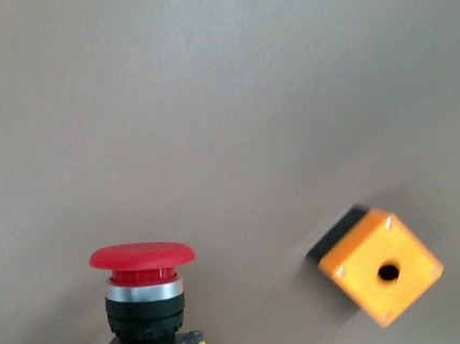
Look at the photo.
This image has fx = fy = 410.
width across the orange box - 10.0cm.
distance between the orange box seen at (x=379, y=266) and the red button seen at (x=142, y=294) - 28.6cm.
